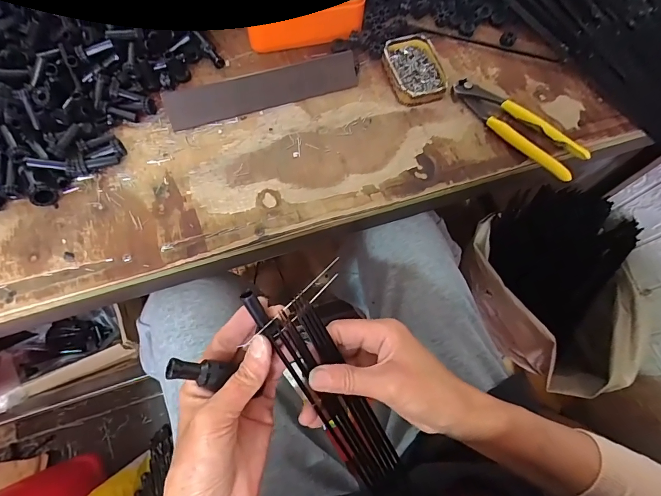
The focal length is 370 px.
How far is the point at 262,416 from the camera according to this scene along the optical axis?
276 mm

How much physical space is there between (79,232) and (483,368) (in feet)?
1.470

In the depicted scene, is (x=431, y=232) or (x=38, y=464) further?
(x=38, y=464)

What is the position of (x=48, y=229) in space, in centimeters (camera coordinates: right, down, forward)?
(-27.6, -1.8, 36.0)

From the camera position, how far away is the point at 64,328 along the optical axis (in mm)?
833

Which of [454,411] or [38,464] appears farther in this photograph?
[38,464]

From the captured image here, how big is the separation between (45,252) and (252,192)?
0.667 feet

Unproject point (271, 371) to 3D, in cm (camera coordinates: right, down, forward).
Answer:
(-4.5, 9.5, 28.3)

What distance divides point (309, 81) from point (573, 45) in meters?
0.322

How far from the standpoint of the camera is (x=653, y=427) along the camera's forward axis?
0.721 metres

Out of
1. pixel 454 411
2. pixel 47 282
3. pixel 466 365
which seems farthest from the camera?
pixel 466 365

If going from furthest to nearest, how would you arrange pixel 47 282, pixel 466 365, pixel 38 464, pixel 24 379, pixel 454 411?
pixel 38 464 > pixel 24 379 > pixel 466 365 > pixel 47 282 > pixel 454 411

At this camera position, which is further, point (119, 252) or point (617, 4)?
point (617, 4)

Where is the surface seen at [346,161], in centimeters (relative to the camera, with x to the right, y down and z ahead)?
(1.7, -9.5, 40.4)

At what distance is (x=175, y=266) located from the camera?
0.355 meters

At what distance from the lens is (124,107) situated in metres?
0.407

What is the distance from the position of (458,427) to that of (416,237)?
21.2 cm

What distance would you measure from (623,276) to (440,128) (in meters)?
0.533

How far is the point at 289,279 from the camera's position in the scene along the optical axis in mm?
1068

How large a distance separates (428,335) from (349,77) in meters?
0.314

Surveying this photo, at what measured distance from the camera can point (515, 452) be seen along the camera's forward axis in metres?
0.283

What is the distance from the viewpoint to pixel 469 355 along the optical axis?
1.350 feet

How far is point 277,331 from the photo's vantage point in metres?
0.254
